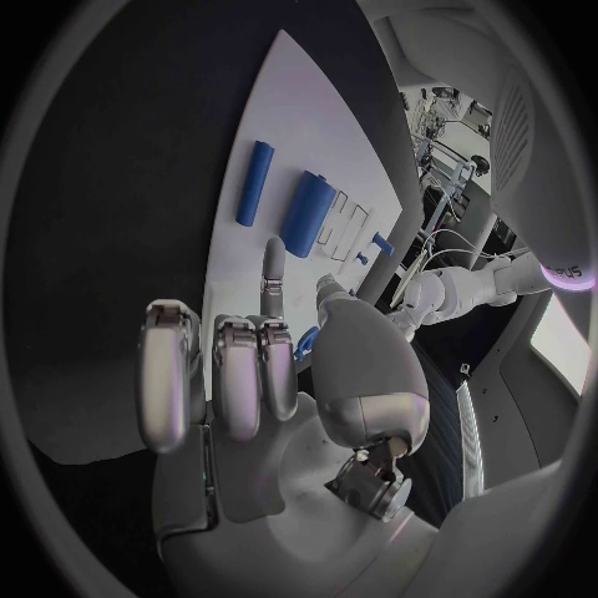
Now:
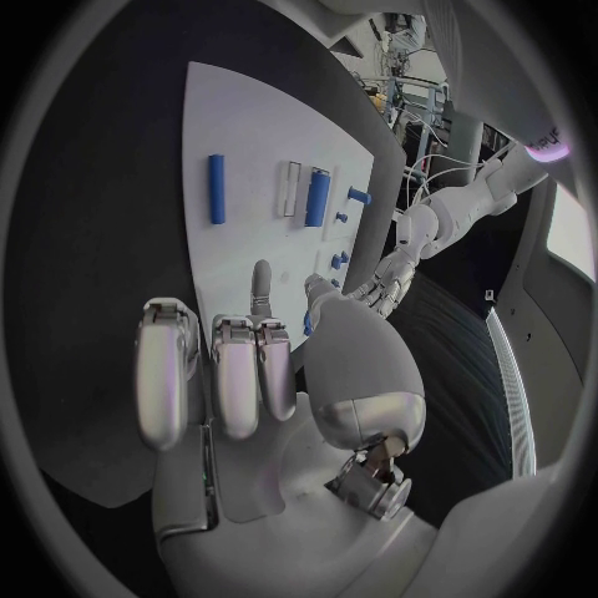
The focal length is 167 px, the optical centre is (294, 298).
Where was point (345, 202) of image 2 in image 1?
[368, 245]
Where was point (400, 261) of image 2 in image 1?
[403, 321]
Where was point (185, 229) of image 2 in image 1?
[210, 213]
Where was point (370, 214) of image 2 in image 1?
[382, 262]
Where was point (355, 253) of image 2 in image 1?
[359, 292]
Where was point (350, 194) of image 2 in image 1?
[375, 239]
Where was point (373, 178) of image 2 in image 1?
[394, 230]
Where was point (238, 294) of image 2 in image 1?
[246, 304]
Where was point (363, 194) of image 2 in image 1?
[384, 242]
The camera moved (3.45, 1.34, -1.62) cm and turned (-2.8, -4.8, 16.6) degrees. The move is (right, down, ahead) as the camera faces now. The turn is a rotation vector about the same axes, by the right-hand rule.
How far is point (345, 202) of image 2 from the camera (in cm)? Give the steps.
In image 1: (368, 245)
Lens distortion: too large to triangulate
Estimated depth ≈ 29.9 cm
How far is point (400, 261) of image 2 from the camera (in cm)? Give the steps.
In image 1: (403, 321)
Lens distortion: too large to triangulate
Estimated depth ≈ 33.2 cm
